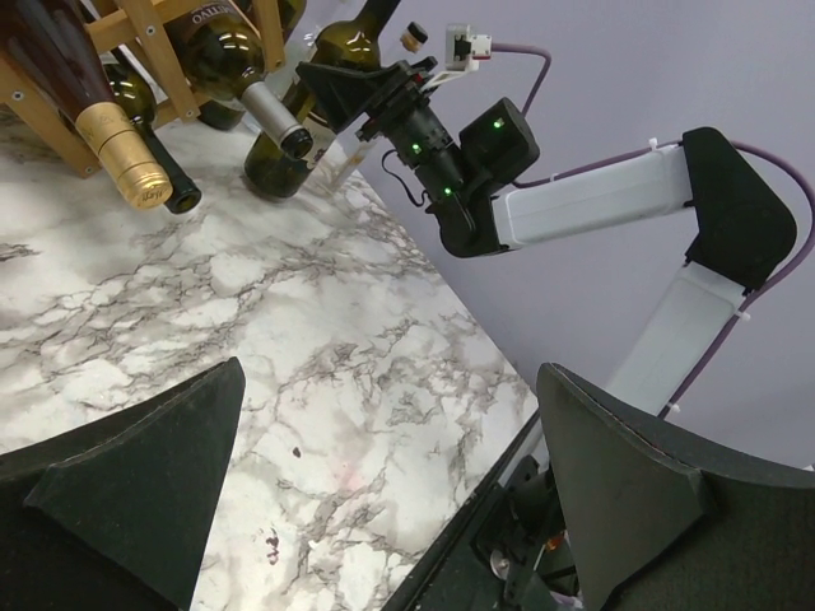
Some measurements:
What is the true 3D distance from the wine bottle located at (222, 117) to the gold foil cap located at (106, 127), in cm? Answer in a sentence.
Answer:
The actual distance between the wine bottle located at (222, 117) and the gold foil cap located at (106, 127) is close to 37 cm.
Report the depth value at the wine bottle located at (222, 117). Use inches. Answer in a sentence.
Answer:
From where the picture was taken, the wine bottle located at (222, 117) is about 25 in away.
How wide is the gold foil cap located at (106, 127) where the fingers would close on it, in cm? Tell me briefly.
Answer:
The gold foil cap located at (106, 127) measures 3 cm across.
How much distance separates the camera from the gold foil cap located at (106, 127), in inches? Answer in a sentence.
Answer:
In camera coordinates, the gold foil cap located at (106, 127) has a depth of 12 in.
